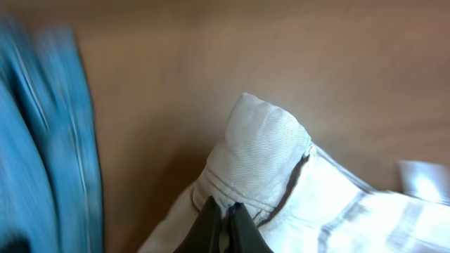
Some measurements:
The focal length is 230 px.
Question: Side offset from my fingertips to the blue cloth at column 50, row 178? No need to be exact.
Answer: left by 0.17 m

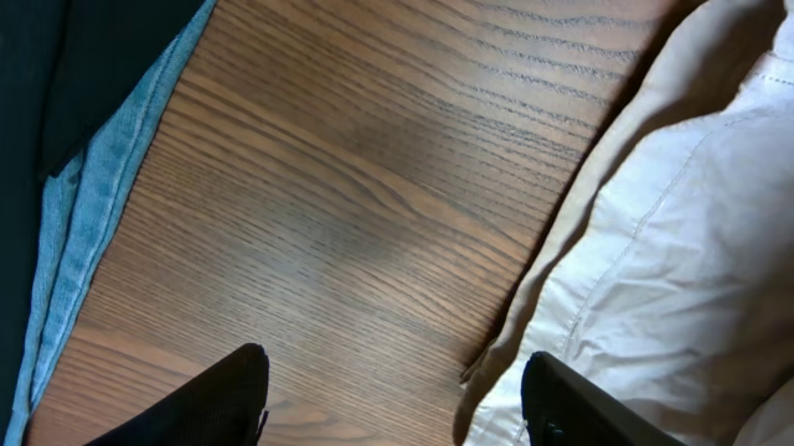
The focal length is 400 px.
Question: Side offset from my fingertips to the black garment at column 81, row 45? No need to be exact.
Answer: left by 0.13 m

